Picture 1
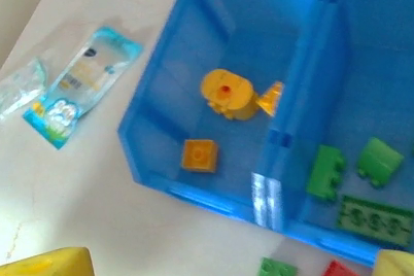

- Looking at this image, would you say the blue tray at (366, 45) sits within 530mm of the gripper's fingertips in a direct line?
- Yes.
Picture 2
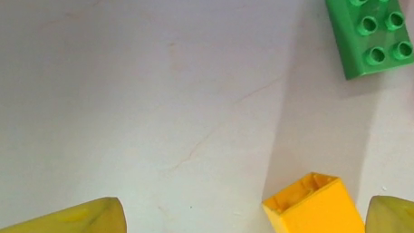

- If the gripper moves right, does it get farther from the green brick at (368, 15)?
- No.
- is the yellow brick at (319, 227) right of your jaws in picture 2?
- Yes.
